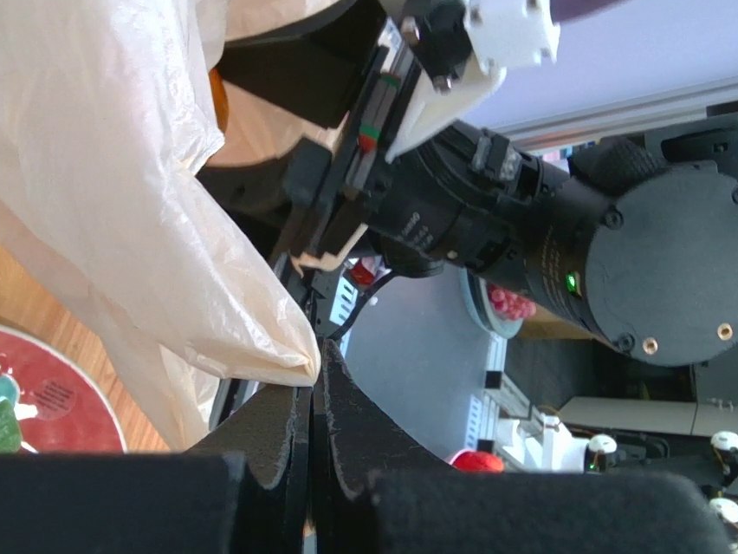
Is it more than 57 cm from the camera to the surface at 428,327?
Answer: yes
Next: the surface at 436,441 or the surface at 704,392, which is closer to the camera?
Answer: the surface at 436,441
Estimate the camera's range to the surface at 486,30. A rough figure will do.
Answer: about 14 cm
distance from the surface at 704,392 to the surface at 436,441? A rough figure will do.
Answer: about 445 cm
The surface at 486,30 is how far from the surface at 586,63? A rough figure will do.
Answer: about 64 cm
